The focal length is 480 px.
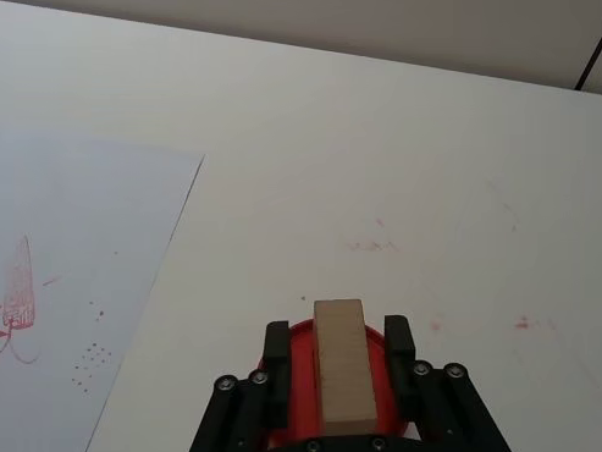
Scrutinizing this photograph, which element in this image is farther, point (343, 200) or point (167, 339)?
point (343, 200)

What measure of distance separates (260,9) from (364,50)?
90mm

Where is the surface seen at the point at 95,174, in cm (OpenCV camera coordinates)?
(-11.7, -3.0, 27.9)

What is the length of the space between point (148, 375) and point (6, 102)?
21.2cm

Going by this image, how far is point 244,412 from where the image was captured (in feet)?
0.439

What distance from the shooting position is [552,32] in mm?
362

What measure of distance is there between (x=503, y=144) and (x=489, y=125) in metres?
0.021

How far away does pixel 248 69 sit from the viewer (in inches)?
13.88

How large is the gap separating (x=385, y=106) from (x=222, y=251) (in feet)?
0.537

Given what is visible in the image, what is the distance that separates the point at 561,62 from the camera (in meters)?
0.378

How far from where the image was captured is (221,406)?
13.7 centimetres

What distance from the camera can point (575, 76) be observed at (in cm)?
38.5

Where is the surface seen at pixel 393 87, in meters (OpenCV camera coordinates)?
(0.069, -0.104, 0.353)

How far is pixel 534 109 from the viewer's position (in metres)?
0.349

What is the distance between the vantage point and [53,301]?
0.746 feet

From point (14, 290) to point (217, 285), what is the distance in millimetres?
93

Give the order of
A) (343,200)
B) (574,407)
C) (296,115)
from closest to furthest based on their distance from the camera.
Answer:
(574,407) < (343,200) < (296,115)

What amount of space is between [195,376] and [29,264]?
0.337 feet

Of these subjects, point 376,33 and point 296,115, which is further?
point 376,33

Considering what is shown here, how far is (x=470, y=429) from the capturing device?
0.399 ft

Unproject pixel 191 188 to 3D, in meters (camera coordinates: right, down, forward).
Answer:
(-0.062, -0.021, 0.277)

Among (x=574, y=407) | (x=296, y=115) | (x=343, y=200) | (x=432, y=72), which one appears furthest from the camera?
(x=432, y=72)

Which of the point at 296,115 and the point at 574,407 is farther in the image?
the point at 296,115
